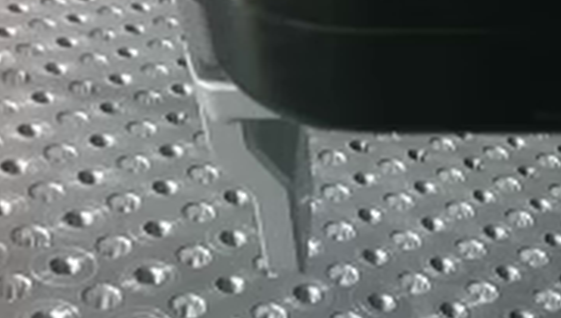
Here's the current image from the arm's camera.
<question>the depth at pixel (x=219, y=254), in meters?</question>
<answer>0.256</answer>
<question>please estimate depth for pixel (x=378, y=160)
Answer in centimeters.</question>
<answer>31.1</answer>
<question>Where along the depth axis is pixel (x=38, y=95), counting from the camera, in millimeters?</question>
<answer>310</answer>
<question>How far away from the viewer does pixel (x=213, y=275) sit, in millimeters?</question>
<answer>247</answer>
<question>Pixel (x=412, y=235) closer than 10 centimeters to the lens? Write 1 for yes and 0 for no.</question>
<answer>0</answer>
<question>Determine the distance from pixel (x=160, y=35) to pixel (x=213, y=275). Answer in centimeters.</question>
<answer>13.8</answer>
